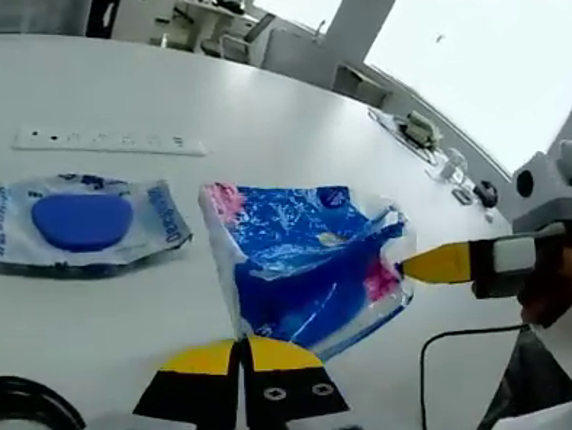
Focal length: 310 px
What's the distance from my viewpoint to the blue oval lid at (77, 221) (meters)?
0.249 meters from the camera.
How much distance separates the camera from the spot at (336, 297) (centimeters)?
It's 15.7 centimeters away.
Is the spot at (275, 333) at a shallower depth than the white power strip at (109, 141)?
Yep.
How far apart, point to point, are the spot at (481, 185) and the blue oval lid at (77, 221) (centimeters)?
approx 160.6 centimeters
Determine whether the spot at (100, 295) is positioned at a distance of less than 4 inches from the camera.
Nope.
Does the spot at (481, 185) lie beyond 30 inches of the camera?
Yep.
